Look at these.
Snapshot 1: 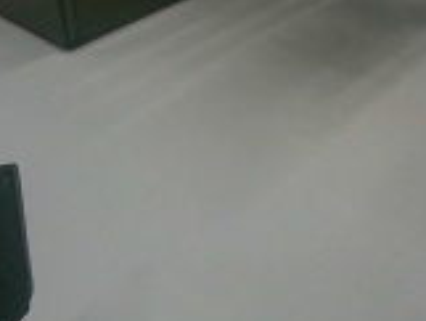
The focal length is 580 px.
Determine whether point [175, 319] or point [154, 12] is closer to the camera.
Point [175, 319].

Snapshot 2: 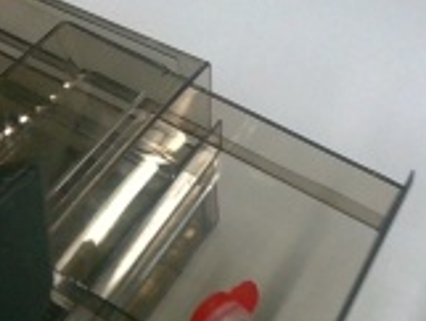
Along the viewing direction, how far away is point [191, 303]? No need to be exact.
25 cm.

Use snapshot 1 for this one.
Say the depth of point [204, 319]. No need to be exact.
18 cm.

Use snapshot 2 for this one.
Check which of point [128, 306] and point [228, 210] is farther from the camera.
Point [228, 210].

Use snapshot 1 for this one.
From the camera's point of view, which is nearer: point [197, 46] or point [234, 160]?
Point [234, 160].

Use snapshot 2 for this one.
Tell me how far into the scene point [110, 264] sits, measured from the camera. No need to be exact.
19 cm.

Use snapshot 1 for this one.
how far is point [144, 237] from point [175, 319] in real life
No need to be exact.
4 cm.

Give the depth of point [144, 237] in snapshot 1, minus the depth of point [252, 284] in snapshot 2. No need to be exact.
3 cm.

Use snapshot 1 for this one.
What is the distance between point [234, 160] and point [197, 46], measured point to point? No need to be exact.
10 cm.

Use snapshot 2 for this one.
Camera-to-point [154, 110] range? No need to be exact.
19 cm.

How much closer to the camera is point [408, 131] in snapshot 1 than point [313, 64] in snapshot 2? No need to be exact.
8 cm.

